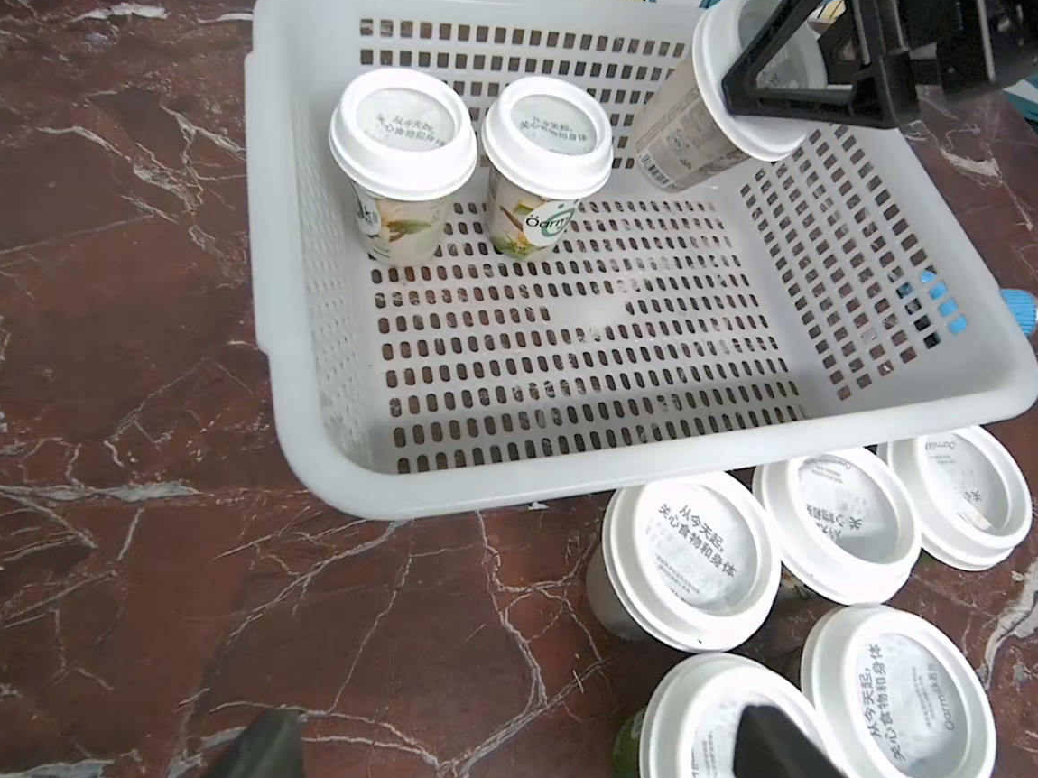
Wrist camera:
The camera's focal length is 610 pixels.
Teleop here, how wide is the yogurt jar at <401, 140> so I can set the jaws? Report lengths in m. Digits only. 0.064
With the gripper opened to 0.2 m, will the lid at <545, 125> fit between the fingers? Reply YES or NO. YES.
